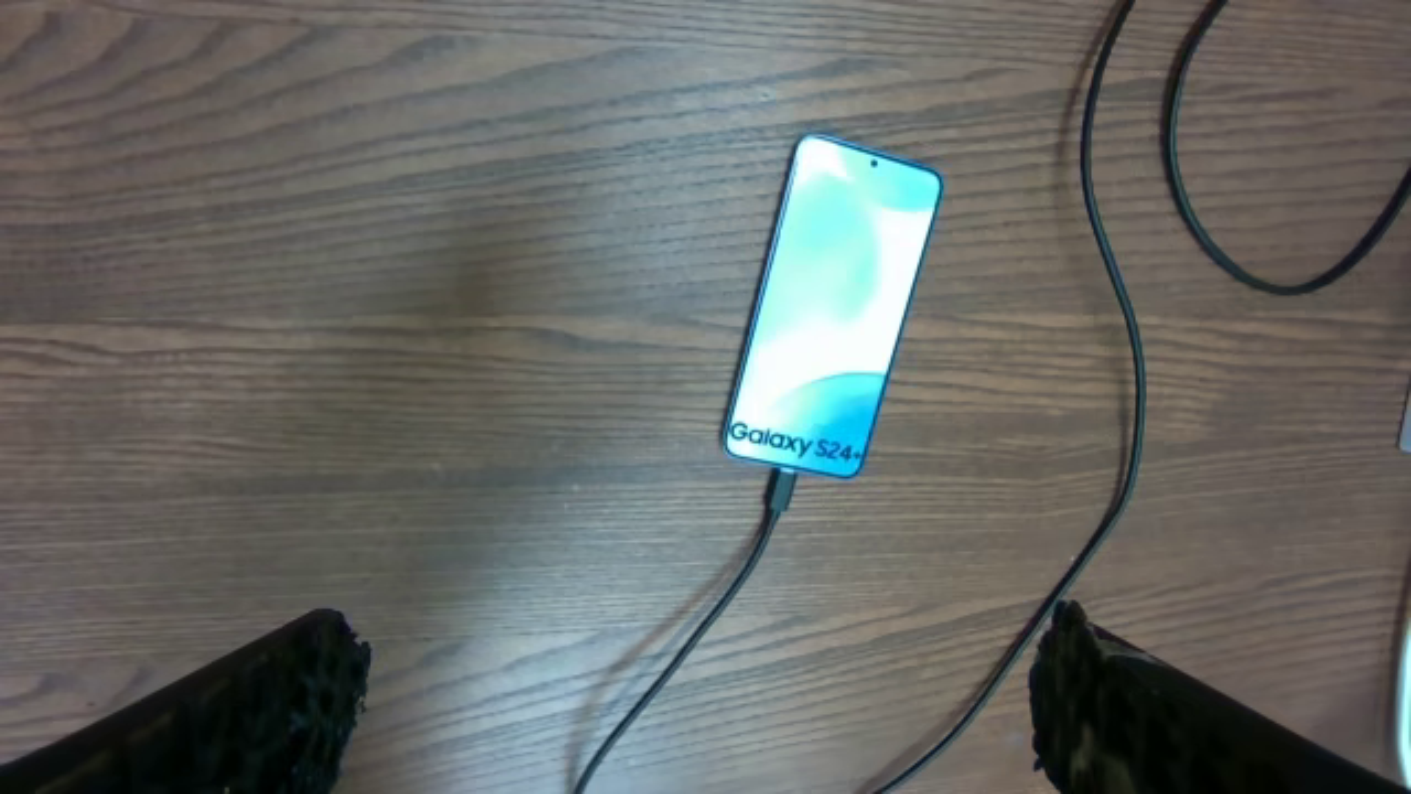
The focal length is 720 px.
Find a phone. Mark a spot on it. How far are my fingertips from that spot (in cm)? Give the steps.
Where the fingertips would meet: at (700, 652), depth ≈ 9.5 cm
Phone: at (860, 206), depth ≈ 34.0 cm
Ahead = object depth − fingertip depth = 34.0 − 9.5 = 24.5 cm
Right of the fingertips ≈ 7.4 cm
Down from the fingertips ≈ -12.5 cm
Straight-line distance = √(ahead² + right² + down²) = √(24.5² + 7.4² + (-12.5)²) = 28.5 cm
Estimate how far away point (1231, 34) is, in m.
0.362
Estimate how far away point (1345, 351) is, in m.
0.418
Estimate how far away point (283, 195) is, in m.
0.305
